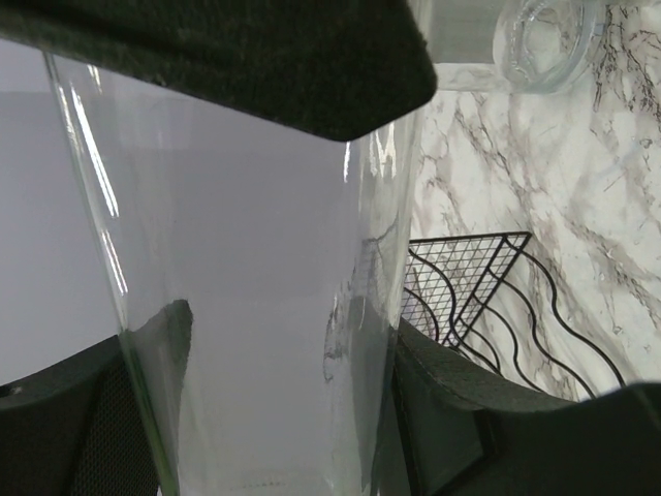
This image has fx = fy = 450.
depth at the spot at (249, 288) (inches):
3
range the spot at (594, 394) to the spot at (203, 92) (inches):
16
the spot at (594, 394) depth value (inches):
15
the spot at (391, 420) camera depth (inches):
4
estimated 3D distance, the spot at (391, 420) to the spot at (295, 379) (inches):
1
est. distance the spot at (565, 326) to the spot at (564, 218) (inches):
4
